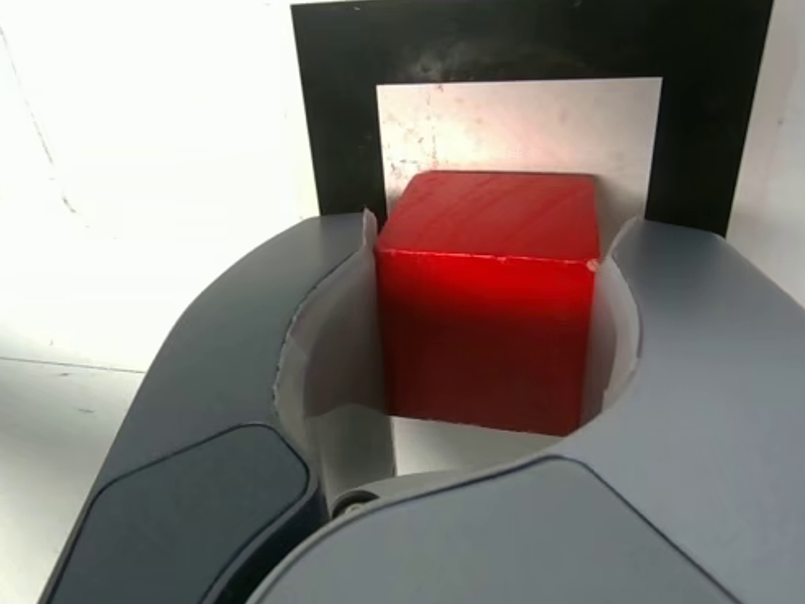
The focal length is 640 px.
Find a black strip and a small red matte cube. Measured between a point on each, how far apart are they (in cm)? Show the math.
Black strip: at (696, 33), depth ≈ 12.6 cm
Small red matte cube: at (488, 254), depth ≈ 11.1 cm
Gap in the image plane ≈ 6.3 cm
Depth gap = 12.6 − 11.1 = 1.5 cm
Distance = √(gap in the image plane² + depth gap²) = √(6.3² + 1.5²) = 6.5 cm
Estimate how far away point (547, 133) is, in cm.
14.3
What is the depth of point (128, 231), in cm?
18.5
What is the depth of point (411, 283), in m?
0.117
